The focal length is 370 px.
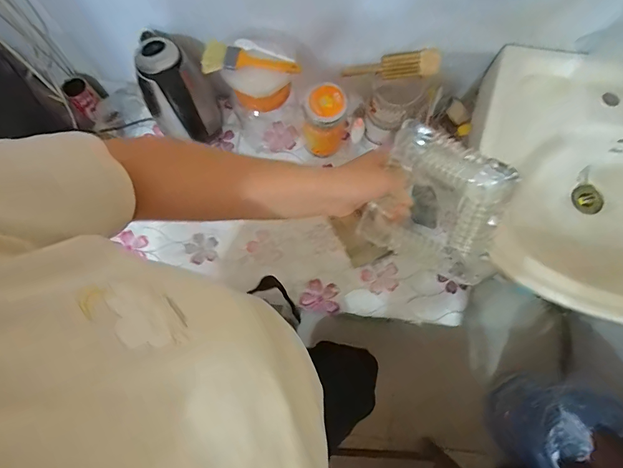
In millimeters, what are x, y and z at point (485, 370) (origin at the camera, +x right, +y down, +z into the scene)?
(633, 499, 1335)

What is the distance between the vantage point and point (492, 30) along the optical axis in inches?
26.03

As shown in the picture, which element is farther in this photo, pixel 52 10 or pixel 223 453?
pixel 52 10

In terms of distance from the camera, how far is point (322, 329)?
134.5 cm

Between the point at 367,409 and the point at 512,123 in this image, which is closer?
the point at 512,123

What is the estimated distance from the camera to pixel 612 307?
1.929ft

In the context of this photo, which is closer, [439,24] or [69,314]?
[69,314]

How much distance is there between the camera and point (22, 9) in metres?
0.789

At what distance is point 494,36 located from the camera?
67.0 cm

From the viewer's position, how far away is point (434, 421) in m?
1.354

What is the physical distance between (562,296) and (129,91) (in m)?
1.066

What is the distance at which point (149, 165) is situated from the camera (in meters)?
0.337

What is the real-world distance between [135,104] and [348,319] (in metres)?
0.957

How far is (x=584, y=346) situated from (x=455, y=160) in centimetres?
126.2

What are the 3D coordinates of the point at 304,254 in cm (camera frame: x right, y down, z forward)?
(-1.7, 5.0, 88.7)

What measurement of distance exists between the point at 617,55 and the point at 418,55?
336 mm

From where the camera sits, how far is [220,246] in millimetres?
887

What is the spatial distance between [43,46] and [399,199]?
3.141 feet

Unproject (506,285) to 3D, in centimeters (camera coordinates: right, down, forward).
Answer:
(73.0, 19.3, 138.1)

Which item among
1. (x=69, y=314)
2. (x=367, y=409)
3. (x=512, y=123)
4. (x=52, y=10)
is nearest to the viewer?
(x=69, y=314)

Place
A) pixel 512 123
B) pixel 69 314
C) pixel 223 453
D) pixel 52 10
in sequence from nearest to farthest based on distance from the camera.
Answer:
pixel 69 314
pixel 223 453
pixel 512 123
pixel 52 10

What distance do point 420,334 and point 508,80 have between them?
1.045 metres

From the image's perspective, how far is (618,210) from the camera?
773mm
